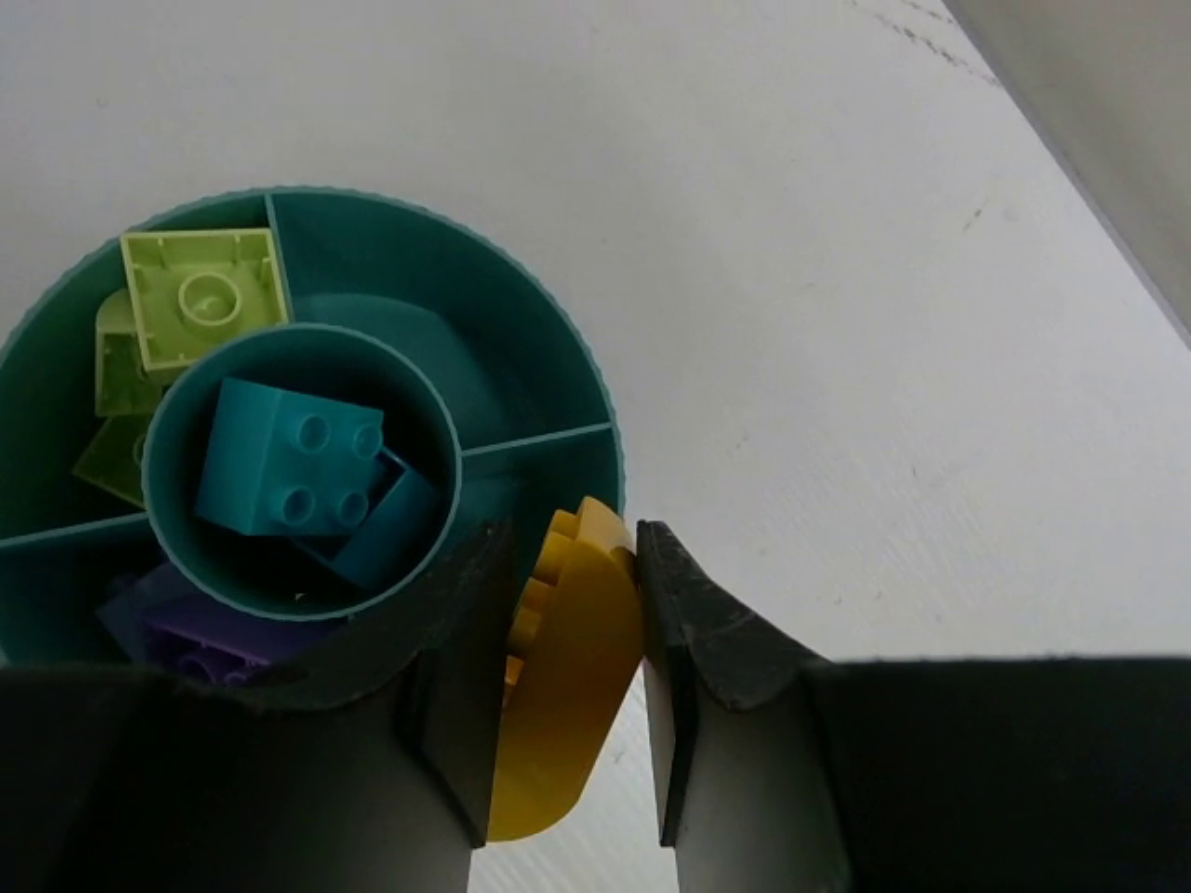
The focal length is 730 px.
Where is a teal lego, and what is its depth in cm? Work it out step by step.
Pixel: (291, 456)
Edge pixels: (207, 449), (370, 484)
Apparent size = √((370 − 207)² + (484 − 449)²) = 167 px
Physical size ≈ 3.6 cm
Distance from the camera = focal length × physical size / apparent size = 730 × 3.6 / 167 = 15.7 cm
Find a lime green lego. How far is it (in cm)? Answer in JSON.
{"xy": [205, 287], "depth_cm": 17.1}
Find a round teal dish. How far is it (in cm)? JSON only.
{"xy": [374, 265], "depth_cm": 22.4}
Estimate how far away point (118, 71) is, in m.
0.264
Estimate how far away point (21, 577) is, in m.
0.166
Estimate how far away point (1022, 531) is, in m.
0.333
